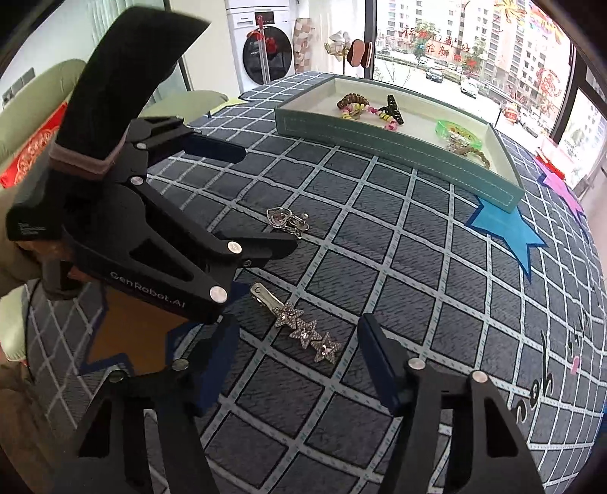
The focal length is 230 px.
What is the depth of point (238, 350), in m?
0.12
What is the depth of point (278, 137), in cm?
24.5
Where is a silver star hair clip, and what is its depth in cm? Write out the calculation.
Pixel: (304, 330)
Edges: (253, 285), (336, 360)
Span in the image = √((336 − 253)² + (360 − 285)²) = 112 px
Real span ≈ 6.4 cm
Depth = focal length × real span ÷ span in the image = 230 × 6.4 ÷ 112 = 13.1 cm
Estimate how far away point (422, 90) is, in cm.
141.4
